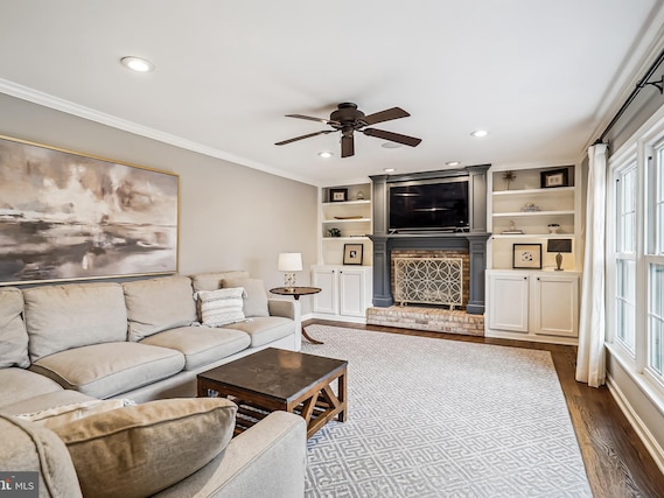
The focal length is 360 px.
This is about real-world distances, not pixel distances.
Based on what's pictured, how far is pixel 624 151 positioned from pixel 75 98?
419 centimetres

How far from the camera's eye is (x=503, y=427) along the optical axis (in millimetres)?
2482

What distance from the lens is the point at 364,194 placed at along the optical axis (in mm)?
6337

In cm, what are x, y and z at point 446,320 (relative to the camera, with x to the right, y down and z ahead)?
(162, 101, 516)

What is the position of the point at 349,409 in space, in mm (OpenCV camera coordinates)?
(133, 1224, 2768)

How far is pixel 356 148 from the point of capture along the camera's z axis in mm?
4219

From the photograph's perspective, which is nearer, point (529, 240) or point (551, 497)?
point (551, 497)

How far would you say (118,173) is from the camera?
10.7ft

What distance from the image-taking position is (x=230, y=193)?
4.52 metres

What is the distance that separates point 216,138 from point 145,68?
1.47 metres

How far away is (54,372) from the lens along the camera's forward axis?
7.16ft

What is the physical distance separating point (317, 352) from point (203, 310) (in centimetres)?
142

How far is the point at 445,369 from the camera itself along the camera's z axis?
367cm

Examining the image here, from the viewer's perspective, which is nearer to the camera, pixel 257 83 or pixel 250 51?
pixel 250 51

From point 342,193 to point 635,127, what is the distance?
4.32 meters

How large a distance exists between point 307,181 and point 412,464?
15.5 feet

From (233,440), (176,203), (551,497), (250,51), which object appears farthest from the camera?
(176,203)

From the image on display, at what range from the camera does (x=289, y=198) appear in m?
5.66

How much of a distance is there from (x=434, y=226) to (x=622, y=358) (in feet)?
9.73

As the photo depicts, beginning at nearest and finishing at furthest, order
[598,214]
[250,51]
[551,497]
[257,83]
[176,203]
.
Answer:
[551,497] → [250,51] → [257,83] → [598,214] → [176,203]

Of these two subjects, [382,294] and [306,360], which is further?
[382,294]

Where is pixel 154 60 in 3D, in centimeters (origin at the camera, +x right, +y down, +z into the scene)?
(-109, -116, 224)

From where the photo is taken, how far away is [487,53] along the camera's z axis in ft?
7.08
